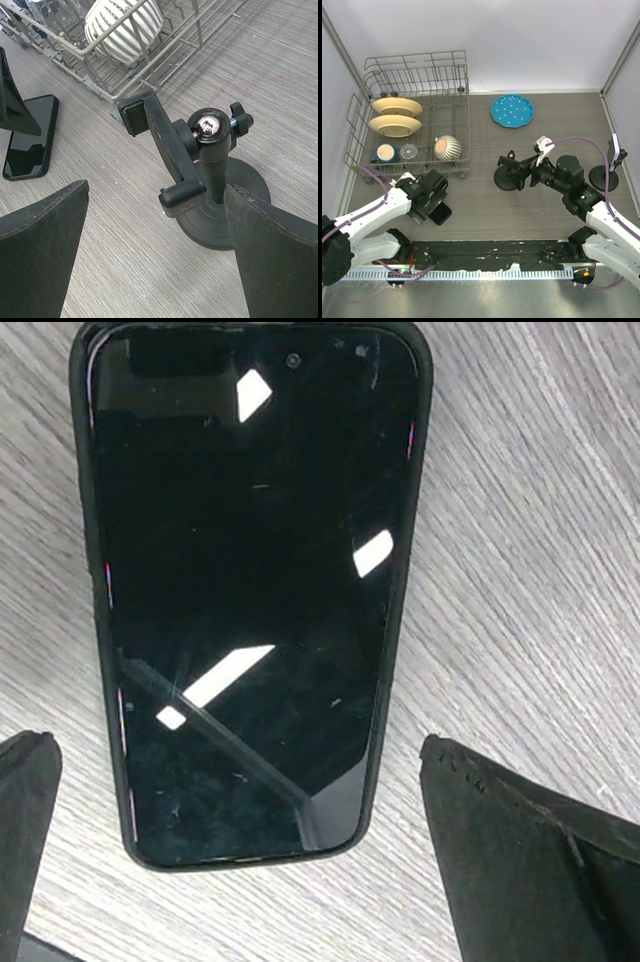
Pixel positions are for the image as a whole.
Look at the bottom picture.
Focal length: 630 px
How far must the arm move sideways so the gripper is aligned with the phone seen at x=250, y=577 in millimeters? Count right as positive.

3

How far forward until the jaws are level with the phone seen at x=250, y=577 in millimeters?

32

